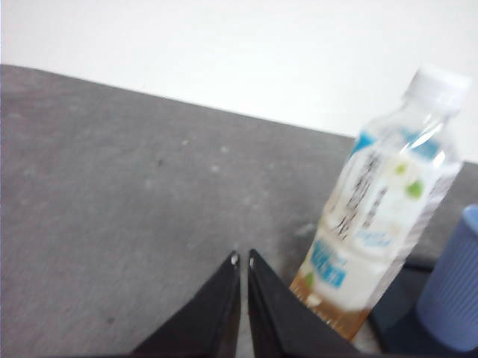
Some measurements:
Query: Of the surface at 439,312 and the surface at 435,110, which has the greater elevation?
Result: the surface at 435,110
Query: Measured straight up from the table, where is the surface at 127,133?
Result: roughly 0.0 inches
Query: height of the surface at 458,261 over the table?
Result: roughly 3.2 inches
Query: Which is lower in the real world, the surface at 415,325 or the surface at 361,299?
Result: the surface at 415,325
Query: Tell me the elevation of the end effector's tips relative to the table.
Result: roughly 5.8 inches
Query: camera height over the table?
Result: roughly 9.0 inches
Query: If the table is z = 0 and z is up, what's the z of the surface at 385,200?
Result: roughly 5.7 inches
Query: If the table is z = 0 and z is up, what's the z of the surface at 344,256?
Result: roughly 3.8 inches
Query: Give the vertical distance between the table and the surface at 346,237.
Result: roughly 4.3 inches
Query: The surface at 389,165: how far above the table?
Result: roughly 6.5 inches
